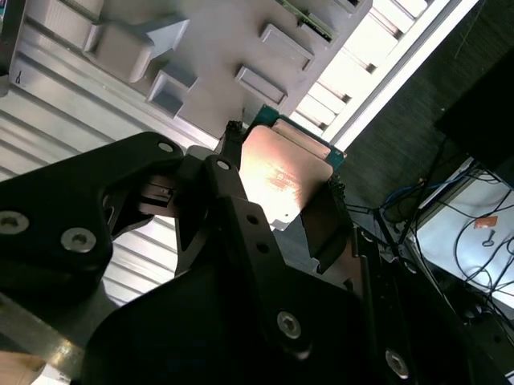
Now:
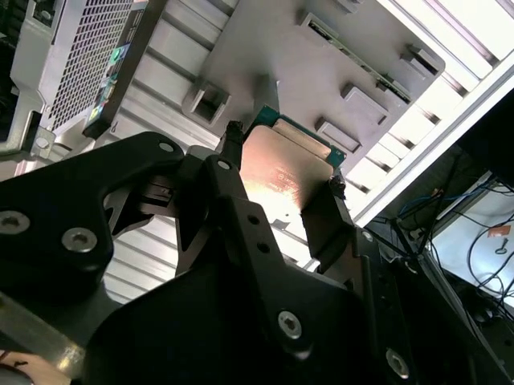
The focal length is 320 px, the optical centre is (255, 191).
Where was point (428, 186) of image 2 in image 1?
[412, 175]
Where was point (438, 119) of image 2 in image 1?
[374, 68]
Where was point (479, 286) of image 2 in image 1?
[467, 280]
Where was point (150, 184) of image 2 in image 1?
on the gripper
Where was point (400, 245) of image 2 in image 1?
[382, 236]
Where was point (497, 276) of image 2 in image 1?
[485, 269]
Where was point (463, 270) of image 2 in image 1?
[450, 263]
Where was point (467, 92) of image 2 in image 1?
[402, 34]
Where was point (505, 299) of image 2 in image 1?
[493, 294]
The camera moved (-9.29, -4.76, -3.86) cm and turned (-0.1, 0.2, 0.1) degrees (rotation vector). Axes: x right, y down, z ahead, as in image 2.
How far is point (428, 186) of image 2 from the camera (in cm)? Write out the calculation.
In image 1: (412, 175)
Lens distortion: small
Without the rotation = (412, 175) rotated by (0.1, -0.2, -0.1) degrees = (411, 174)
Parallax in x = 411 - 428 = -17 px
Pixels from centre = 411 - 255 = 156 px
Depth = (focal length * move right - pixels from centre * move ahead) / parallax = (320 * (-9.29) - 156 * (-3.86)) / (-17) = (-2972.8 - (-602.16)) / (-17) = -2370.64 / (-17) = 139.4 cm
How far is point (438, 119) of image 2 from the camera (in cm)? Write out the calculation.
In image 1: (374, 68)
Lens distortion: small
Without the rotation = (374, 68) rotated by (0.1, -0.2, -0.1) degrees = (373, 67)
Parallax in x = 373 - 438 = -65 px
Pixels from centre = 373 - 255 = 118 px
Depth = (focal length * move right - pixels from centre * move ahead) / parallax = (320 * (-9.29) - 118 * (-3.86)) / (-65) = (-2972.8 - (-455.48)) / (-65) = -2517.32 / (-65) = 38.7 cm
